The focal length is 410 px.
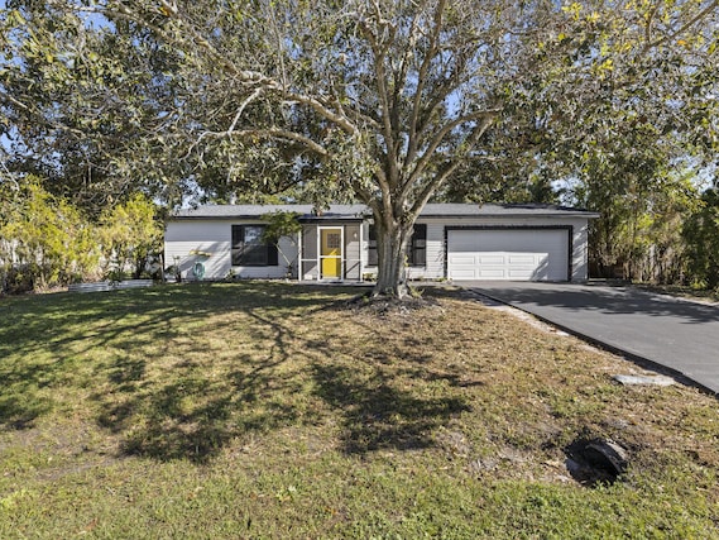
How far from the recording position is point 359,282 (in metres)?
15.1

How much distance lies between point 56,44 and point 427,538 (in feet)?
19.6

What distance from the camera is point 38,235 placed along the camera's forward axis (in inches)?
463

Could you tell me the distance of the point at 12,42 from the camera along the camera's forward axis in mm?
4058

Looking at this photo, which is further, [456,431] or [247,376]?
[247,376]

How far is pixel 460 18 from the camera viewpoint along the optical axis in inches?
279

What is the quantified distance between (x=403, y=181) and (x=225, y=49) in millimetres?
4092

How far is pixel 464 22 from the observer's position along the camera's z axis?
7306 mm

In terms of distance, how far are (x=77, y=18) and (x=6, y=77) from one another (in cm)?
130

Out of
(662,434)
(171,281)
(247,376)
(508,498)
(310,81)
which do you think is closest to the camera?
(508,498)

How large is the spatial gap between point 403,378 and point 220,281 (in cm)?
1244

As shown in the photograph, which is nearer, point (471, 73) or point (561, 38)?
point (561, 38)

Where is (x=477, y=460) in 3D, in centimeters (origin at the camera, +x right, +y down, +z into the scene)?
(98, 160, 344)

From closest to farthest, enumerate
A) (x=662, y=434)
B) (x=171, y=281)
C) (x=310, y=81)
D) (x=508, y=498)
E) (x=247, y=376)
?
(x=508, y=498)
(x=662, y=434)
(x=247, y=376)
(x=310, y=81)
(x=171, y=281)

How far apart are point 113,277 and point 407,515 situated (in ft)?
43.7

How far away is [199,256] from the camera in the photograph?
16.4 meters

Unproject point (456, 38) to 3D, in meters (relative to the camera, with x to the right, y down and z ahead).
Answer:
(1.73, -4.12, 7.33)

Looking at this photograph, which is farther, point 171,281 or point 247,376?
point 171,281

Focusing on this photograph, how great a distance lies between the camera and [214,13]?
5942 millimetres

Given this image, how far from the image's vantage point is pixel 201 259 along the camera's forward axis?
647 inches

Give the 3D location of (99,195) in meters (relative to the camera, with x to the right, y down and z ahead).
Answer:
(-4.48, -1.28, 6.94)

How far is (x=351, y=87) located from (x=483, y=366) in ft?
19.8

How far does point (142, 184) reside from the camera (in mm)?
5959
